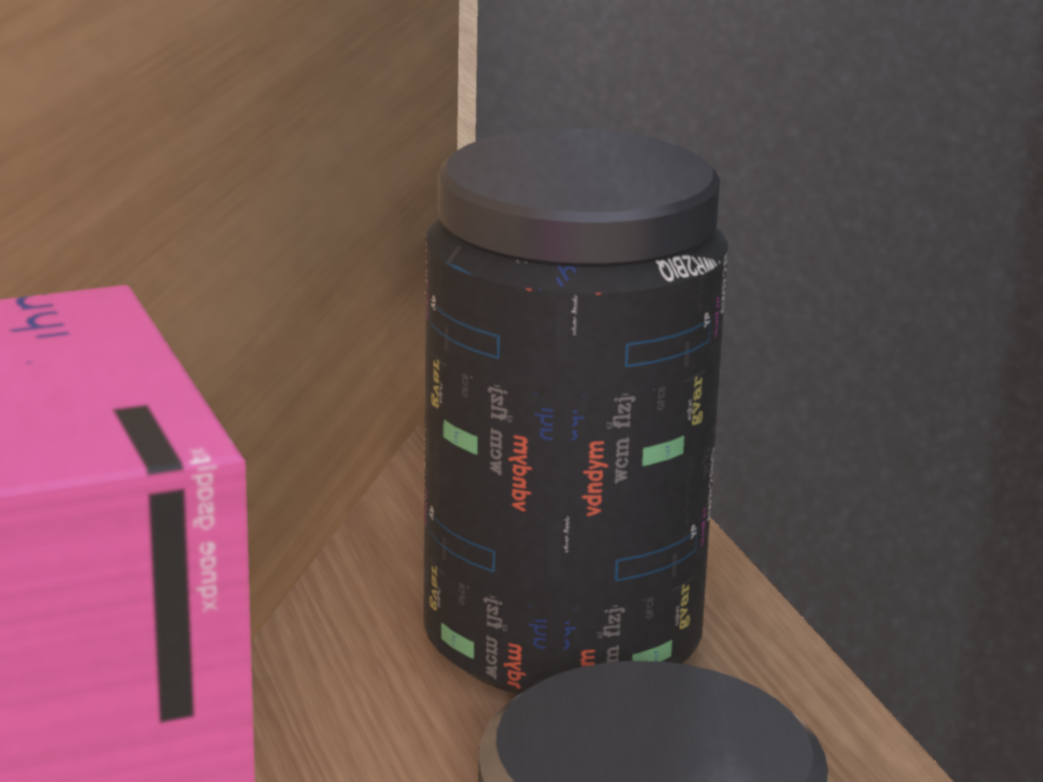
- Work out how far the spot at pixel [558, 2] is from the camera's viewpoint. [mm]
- Approximately 1065 millimeters.
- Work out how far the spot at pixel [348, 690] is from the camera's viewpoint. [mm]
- Approximately 621 millimeters.
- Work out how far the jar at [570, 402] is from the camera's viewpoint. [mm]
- Approximately 575 millimeters.
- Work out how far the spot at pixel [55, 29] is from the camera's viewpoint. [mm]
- Approximately 473 millimeters.
